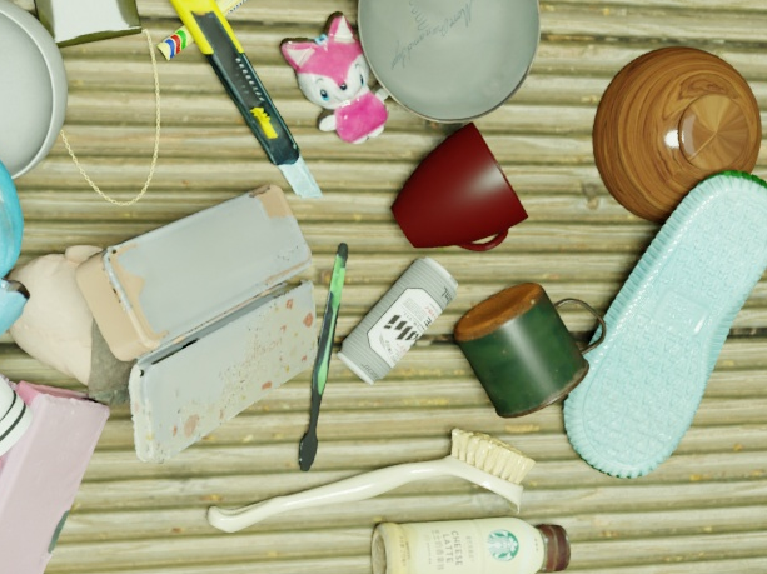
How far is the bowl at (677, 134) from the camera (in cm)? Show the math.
Edges: (663, 47), (663, 221)
Real span parallel to the image plane ≈ 14.3 cm
Span in pixels = 221 - 47 = 174 px
Focal length ≈ 1150 px
Distance from the camera = focal length · real span / span in pixels = 1150 · 14.3 / 174 = 94.5 cm
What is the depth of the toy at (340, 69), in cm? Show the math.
Edges: (325, 22), (383, 131)
Real span parallel to the image plane ≈ 9.5 cm
Span in pixels = √((383 - 325)² + (131 - 22)²) = 123 px
Distance from the camera = focal length · real span / span in pixels = 1150 · 9.5 / 123 = 88.8 cm
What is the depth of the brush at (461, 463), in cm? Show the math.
Edges: (210, 508), (525, 479)
Real span parallel to the image plane ≈ 25.8 cm
Span in pixels = √((525 - 210)² + (508 - 479)²) = 316 px
Distance from the camera = focal length · real span / span in pixels = 1150 · 25.8 / 316 = 93.9 cm
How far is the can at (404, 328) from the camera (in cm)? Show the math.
Edges: (445, 268), (352, 372)
Real span parallel to the image plane ≈ 11.1 cm
Span in pixels = √((445 - 352)² + (372 - 268)²) = 140 px
Distance from the camera = focal length · real span / span in pixels = 1150 · 11.1 / 140 = 91.2 cm
